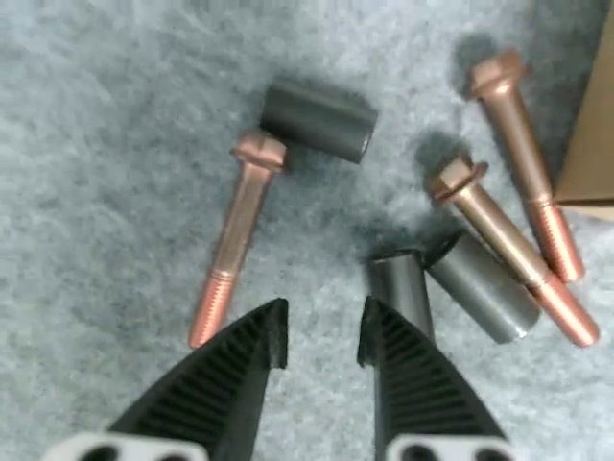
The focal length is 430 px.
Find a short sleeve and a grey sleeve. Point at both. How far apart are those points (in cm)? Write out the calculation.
Short sleeve: at (402, 289), depth: about 13.2 cm
Grey sleeve: at (484, 289), depth: about 12.9 cm
Difference across the image: about 2.4 cm
Depth difference = 13.2 - 12.9 = 0.3 cm
Straight-line distance = sqrt(difference across the image^2 + depth difference^2) = sqrt(2.4^2 + 0.3^2) = 2.4 cm
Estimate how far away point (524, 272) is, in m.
0.133
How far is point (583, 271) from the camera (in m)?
0.137
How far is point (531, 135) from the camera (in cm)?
13.1
